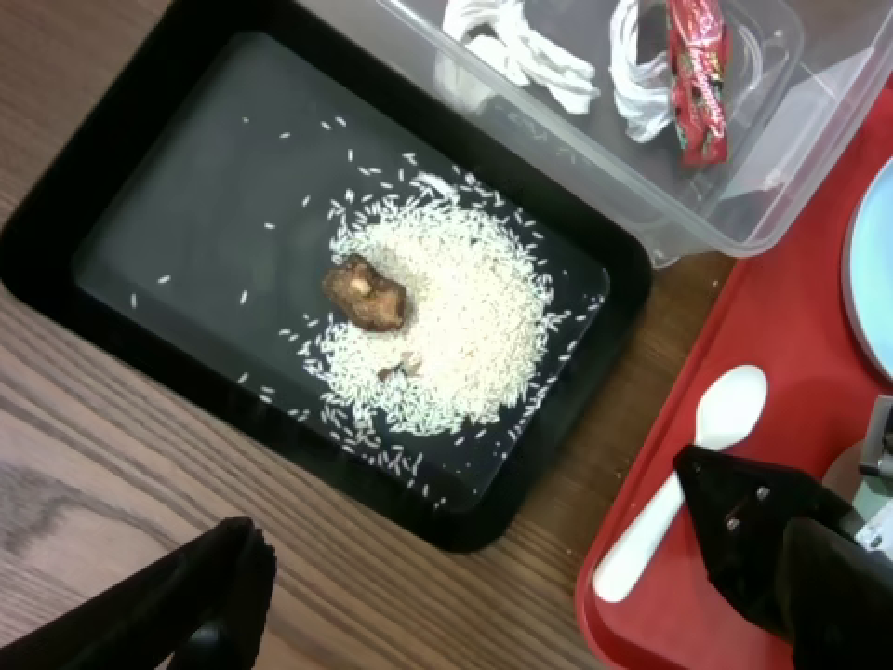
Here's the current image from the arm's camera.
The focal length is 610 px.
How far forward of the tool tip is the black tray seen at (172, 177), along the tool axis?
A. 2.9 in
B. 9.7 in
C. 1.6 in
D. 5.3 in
B.
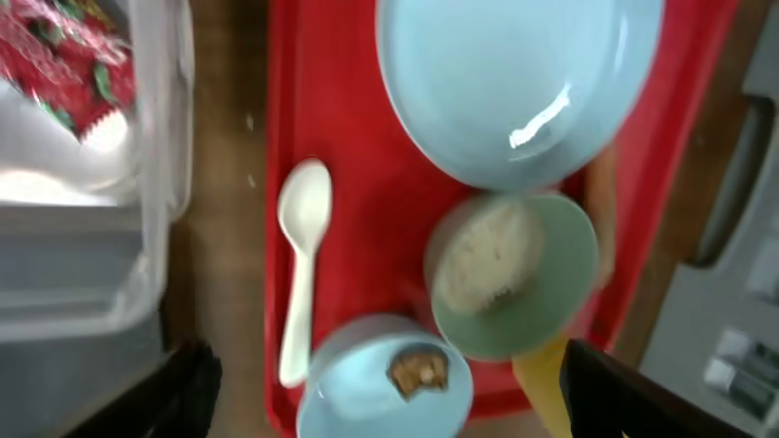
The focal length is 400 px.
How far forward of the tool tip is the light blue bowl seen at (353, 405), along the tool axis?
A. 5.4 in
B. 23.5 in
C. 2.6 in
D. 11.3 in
A.
